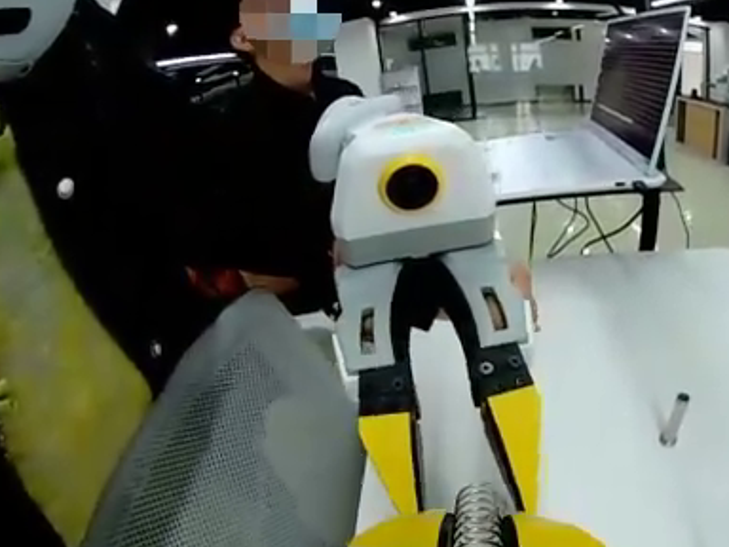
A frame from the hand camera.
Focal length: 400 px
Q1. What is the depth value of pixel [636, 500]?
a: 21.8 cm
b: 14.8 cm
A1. a

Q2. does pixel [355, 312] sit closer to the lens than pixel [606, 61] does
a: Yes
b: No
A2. a

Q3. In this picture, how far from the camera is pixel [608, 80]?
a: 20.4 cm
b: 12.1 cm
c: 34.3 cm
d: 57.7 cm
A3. d

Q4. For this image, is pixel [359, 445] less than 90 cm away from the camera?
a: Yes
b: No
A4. a

